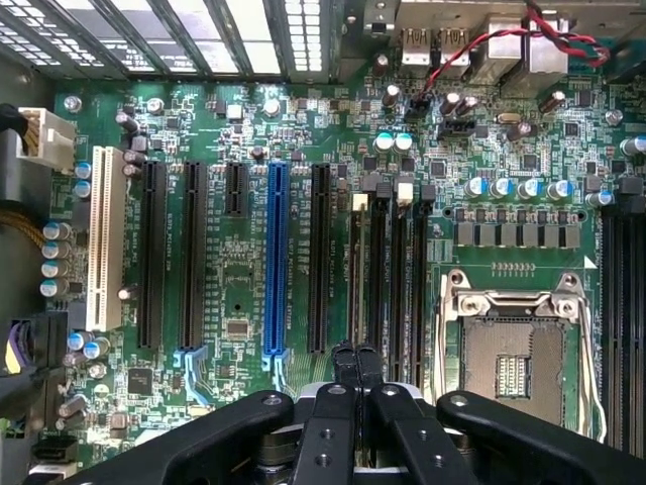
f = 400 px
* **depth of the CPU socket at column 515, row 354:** 19.0 cm
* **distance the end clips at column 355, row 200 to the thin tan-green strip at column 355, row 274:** 3.7 cm
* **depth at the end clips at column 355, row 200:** 17.7 cm
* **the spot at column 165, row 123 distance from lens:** 19.7 cm
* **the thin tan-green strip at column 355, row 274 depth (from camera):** 19.3 cm
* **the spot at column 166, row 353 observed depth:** 19.5 cm
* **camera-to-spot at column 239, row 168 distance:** 18.6 cm
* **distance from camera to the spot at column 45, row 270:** 18.7 cm
